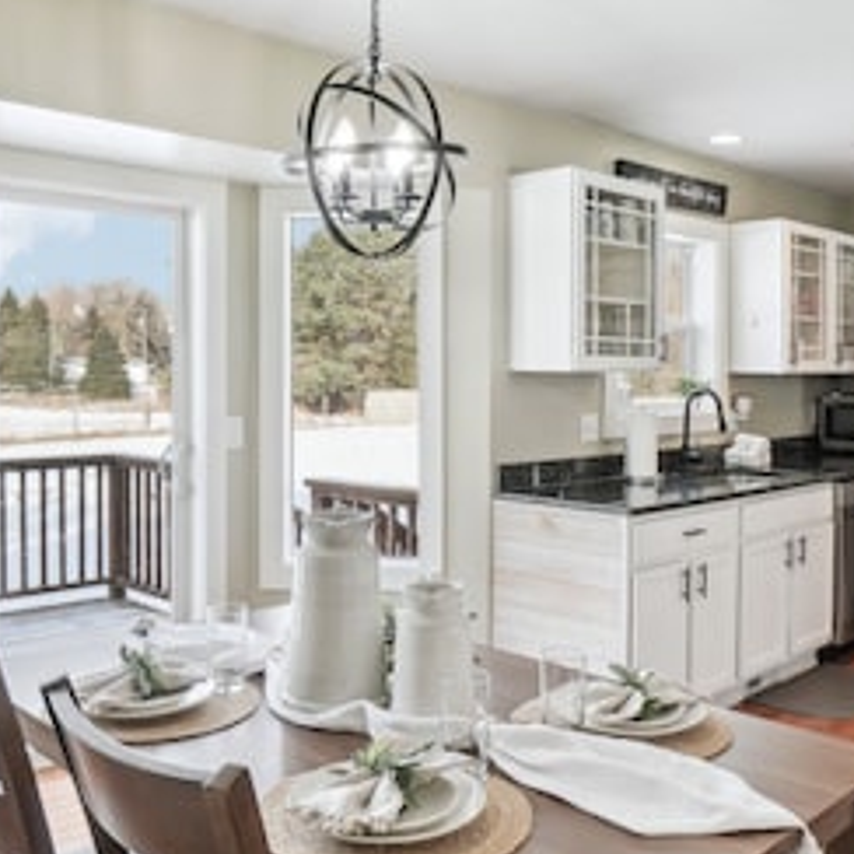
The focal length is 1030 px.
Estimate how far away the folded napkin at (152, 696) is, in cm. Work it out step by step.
Edges: (76, 690), (213, 685)
Real span ≈ 24.9 cm
Span in pixels = √((213 − 76)² + (690 − 685)²) = 137 px
Depth = focal length × real span ÷ span in pixels = 1030 × 24.9 ÷ 137 = 187.2 cm
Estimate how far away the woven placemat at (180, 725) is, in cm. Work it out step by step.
Edges: (110, 735), (263, 696)
Real span ≈ 27.4 cm
Span in pixels = √((263 − 110)² + (735 − 696)²) = 158 px
Depth = focal length × real span ÷ span in pixels = 1030 × 27.4 ÷ 158 = 178.6 cm
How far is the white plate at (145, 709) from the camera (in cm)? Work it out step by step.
Edges: (78, 698), (212, 695)
Real span ≈ 23.6 cm
Span in pixels = √((212 − 78)² + (698 − 695)²) = 134 px
Depth = focal length × real span ÷ span in pixels = 1030 × 23.6 ÷ 134 = 181.4 cm
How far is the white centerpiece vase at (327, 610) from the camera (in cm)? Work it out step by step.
Edges: (337, 507), (330, 710)
Real span ≈ 35.8 cm
Span in pixels = √((337 − 330)² + (710 − 507)²) = 203 px
Depth = focal length × real span ÷ span in pixels = 1030 × 35.8 ÷ 203 = 181.6 cm
